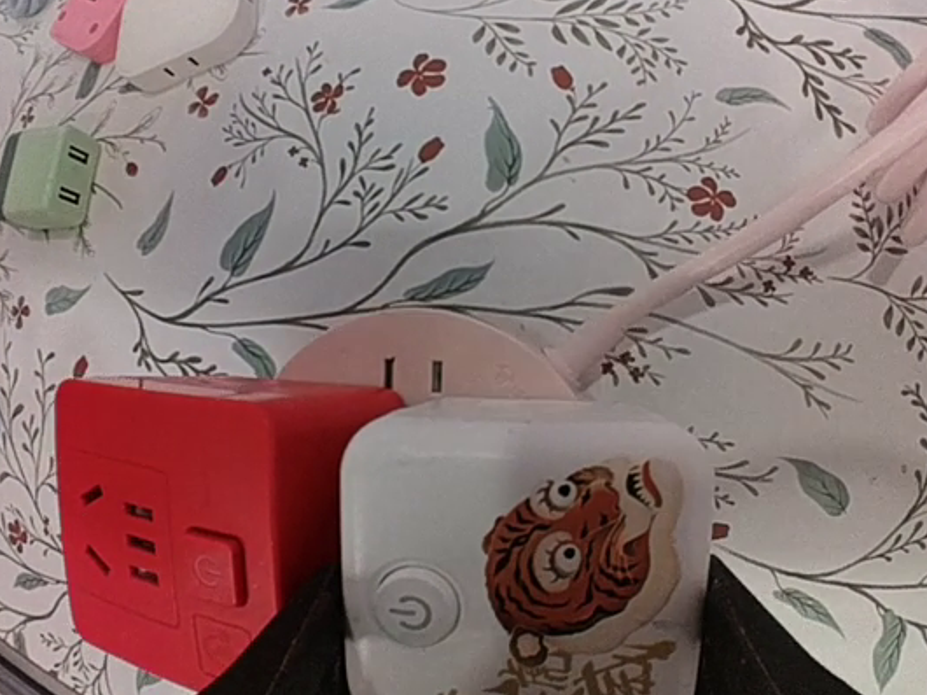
<question>Moving straight at a fixed speed, which of the red adapter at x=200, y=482 or the pink socket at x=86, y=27 would take the camera more seconds to touch?
[a] the pink socket [b] the red adapter</question>
<answer>a</answer>
<question>With view-space z negative in front of the camera, would the red adapter or the pink socket have a z of greater magnitude? Select the red adapter or the pink socket.
[a] the red adapter [b] the pink socket</question>
<answer>b</answer>
<question>Does dragging the red adapter leftward take it away from the middle of the image?
[a] yes [b] no</question>
<answer>a</answer>
<question>If the gripper slid straight sideways into the pink socket, which side of the pink socket, as the camera sees it, would take the hit, left or right?
[a] right [b] left</question>
<answer>a</answer>
